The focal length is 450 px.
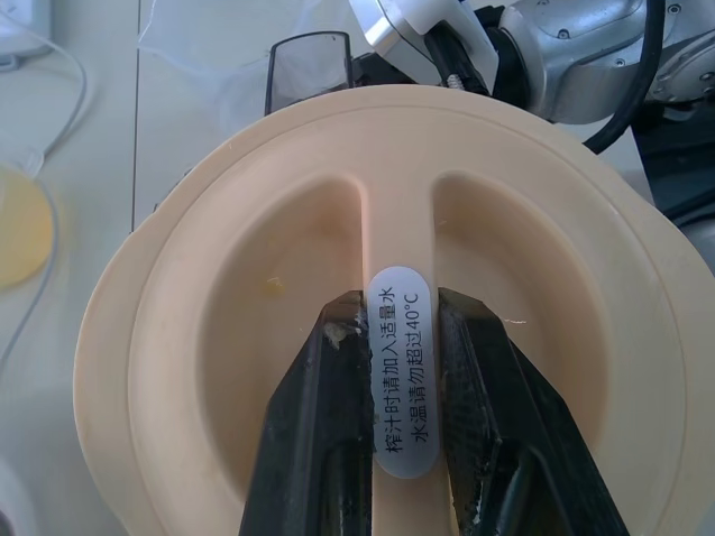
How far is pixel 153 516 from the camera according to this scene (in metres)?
0.09

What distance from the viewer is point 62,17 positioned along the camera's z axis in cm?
39.3

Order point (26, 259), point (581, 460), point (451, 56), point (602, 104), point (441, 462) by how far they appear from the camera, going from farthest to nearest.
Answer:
1. point (26, 259)
2. point (602, 104)
3. point (451, 56)
4. point (441, 462)
5. point (581, 460)

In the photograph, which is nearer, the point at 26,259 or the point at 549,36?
the point at 549,36

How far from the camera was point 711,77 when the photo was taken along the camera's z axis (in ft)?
0.74

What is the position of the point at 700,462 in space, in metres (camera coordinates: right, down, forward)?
(0.068, 0.039, 0.087)

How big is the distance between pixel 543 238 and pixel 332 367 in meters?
0.06

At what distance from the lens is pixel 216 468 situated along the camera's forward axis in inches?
3.48

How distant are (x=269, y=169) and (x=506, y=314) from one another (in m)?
0.07

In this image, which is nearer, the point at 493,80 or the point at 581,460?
the point at 581,460

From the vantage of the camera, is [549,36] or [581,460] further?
[549,36]

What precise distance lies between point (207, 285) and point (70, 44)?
41.4 cm

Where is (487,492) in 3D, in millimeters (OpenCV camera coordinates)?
(18, 32, 62)

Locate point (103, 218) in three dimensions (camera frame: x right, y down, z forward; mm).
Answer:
(-198, -39, 343)

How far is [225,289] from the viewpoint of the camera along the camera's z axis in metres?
0.10

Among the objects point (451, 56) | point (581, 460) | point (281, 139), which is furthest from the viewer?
point (451, 56)

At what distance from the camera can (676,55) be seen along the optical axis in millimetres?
217

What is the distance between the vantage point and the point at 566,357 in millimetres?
103

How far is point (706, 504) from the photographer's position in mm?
84

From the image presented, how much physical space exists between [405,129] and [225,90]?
305mm

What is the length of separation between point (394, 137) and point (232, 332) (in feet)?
0.20

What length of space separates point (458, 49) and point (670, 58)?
0.13 m

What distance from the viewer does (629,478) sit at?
8.7 cm
